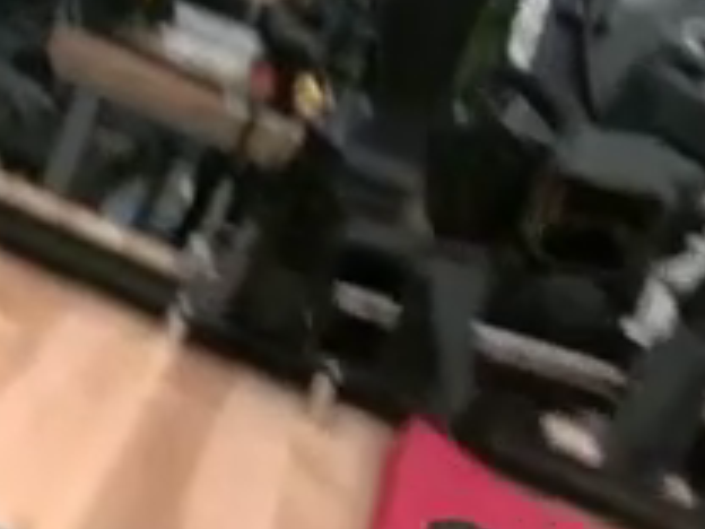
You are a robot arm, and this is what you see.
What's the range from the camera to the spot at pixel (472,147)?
Its depth is about 0.576 m.
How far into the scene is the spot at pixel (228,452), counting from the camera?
Maybe 0.602 m.
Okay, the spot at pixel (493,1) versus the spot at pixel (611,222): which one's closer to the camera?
the spot at pixel (611,222)
